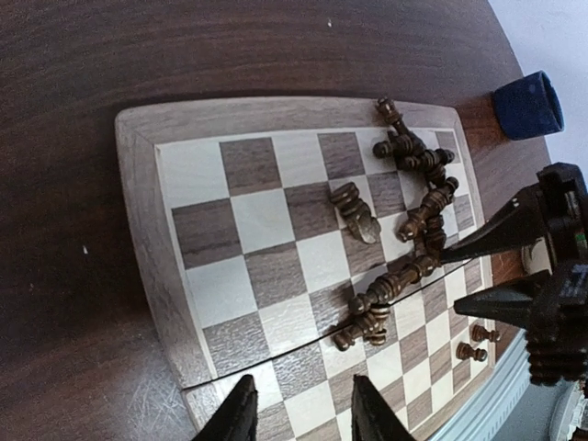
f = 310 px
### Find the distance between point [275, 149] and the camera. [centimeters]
16.8

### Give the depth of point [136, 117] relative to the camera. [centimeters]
13.3

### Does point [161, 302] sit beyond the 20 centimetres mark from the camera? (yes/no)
No.

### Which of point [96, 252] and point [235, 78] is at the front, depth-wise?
point [96, 252]

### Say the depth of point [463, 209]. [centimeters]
25.0

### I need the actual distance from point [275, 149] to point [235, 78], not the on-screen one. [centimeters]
6.4

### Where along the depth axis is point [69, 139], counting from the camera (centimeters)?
13.4

